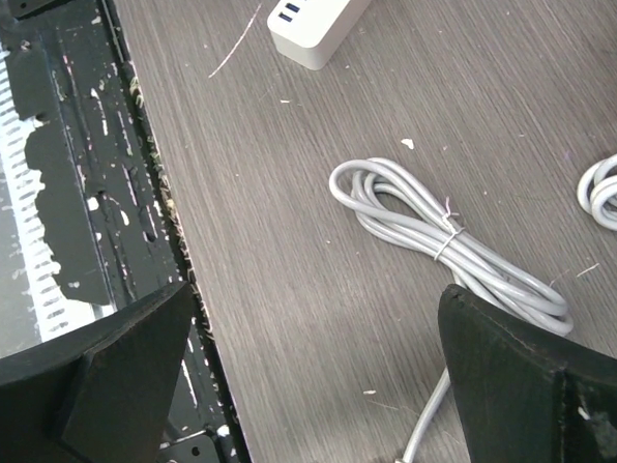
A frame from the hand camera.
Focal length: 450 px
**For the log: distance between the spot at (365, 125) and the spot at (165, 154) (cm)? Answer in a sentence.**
Taking depth into account, the spot at (365, 125) and the spot at (165, 154) are 16.8 cm apart.

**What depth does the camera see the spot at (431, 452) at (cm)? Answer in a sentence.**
The spot at (431, 452) appears at a camera distance of 29.2 cm.

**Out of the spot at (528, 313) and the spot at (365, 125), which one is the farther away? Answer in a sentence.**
Ranking the spot at (528, 313) and the spot at (365, 125) by depth, the farther comes out as the spot at (365, 125).

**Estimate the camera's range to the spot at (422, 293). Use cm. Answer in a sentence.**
The camera depth at the spot at (422, 293) is 31.4 cm.

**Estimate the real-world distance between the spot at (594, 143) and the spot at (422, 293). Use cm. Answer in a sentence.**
Going straight from the spot at (594, 143) to the spot at (422, 293) covers 16.3 cm.

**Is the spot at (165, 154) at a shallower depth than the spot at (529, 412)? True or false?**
false

